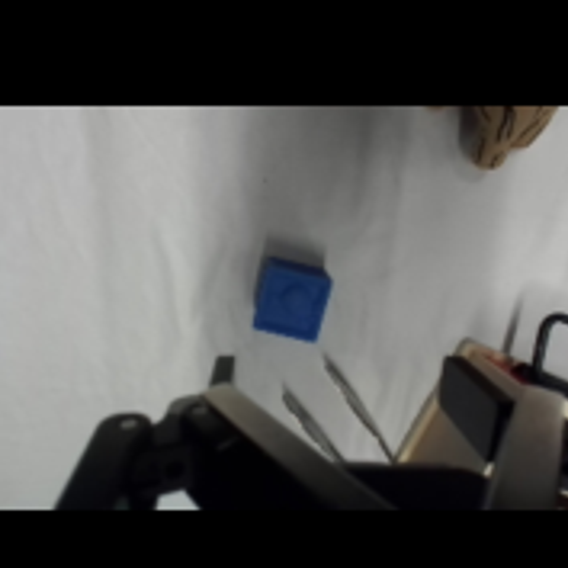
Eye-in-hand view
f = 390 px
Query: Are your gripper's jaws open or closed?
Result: open
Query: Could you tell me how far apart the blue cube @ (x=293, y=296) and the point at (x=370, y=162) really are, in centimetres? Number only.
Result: 13.7
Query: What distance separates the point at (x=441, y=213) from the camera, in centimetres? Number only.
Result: 36.0
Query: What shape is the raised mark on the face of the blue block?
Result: The raised mark is round.
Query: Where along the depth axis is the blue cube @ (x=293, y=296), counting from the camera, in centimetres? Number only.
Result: 32.0
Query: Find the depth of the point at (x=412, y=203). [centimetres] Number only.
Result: 35.7
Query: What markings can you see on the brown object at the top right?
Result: dark wavy lines
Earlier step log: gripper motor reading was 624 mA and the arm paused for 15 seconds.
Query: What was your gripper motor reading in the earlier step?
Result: The gripper motor reading was 624 mA.
